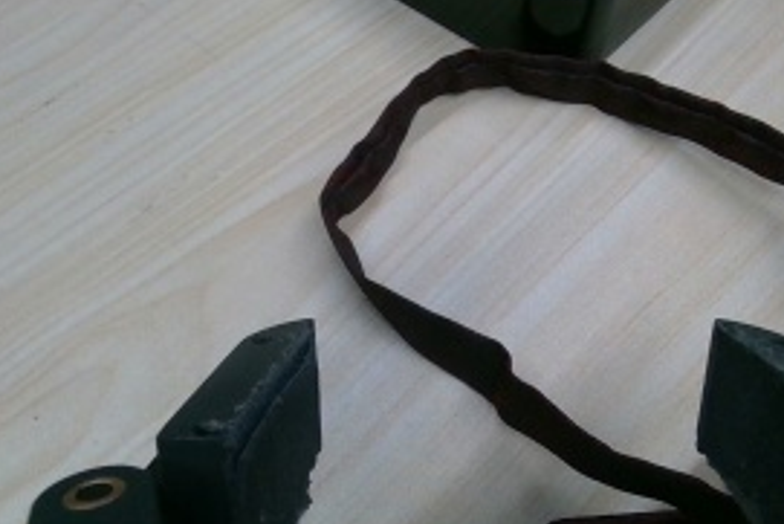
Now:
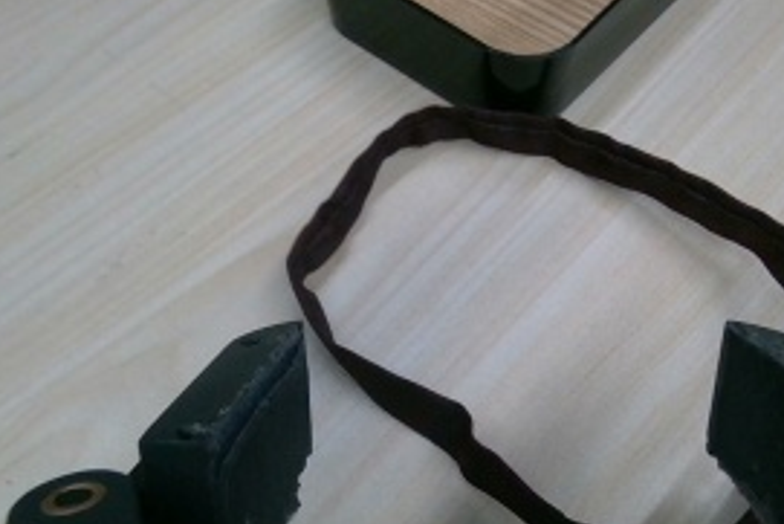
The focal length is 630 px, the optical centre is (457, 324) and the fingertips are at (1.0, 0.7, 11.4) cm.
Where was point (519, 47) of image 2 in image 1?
out of view
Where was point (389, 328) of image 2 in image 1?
[423, 271]
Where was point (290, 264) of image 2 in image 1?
[324, 206]
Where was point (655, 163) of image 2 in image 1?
[703, 105]
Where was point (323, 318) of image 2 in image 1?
[356, 261]
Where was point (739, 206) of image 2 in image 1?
out of view
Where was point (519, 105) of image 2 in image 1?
[560, 50]
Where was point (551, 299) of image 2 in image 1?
[592, 244]
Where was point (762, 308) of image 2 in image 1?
out of view
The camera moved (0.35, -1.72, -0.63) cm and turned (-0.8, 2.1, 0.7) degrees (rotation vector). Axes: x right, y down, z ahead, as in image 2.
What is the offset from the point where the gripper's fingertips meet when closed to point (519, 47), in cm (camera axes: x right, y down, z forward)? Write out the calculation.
Match in image 1: out of view, so can't triangulate
Depth ≈ 20.6 cm
Right of the camera = (x − centre x) × depth ÷ focal length = (519 − 457) × 20.6 ÷ 630 = 2.0 cm
Down from the camera = (y − centre y) × depth ÷ focal length = (47 − 324) × 20.6 ÷ 630 = -9.1 cm
From the fingertips = (right, down, depth) − fingertips = (2.0, -9.1, 20.6) − (1.0, 0.7, 11.4) = (1.0, -9.8, 9.2) cm
Between the fingers? no
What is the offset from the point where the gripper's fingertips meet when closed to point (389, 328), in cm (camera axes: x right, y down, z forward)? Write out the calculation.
Match in image 1: (423, 271)
Lens distortion: small
Corrected for the turn = (423, 271) rotated by (0.8, -2.1, -0.7) degrees = (399, 263)
Disparity in y = 263 − 328 = -65 px
Pixels from centre = 263 − 324 = -61 px
Depth = (focal length × move down − pixels from centre × move ahead) ÷ disparity = (630 × (-1.72) − (-61) × (-0.63)) ÷ (-65) = (-1083.6 − 38.43) ÷ (-65) = -1122.03 ÷ (-65) = 17.3 cm
Right of the camera = (x − centre x) × depth ÷ focal length = (389 − 457) × 17.3 ÷ 630 = -1.9 cm
Down from the camera = (y − centre y) × depth ÷ focal length = (328 − 324) × 17.3 ÷ 630 = 0.1 cm
From the fingertips = (right, down, depth) − fingertips = (-1.9, 0.1, 17.3) − (1.0, 0.7, 11.4) = (-2.9, -0.6, 5.9) cm
Between the fingers? no
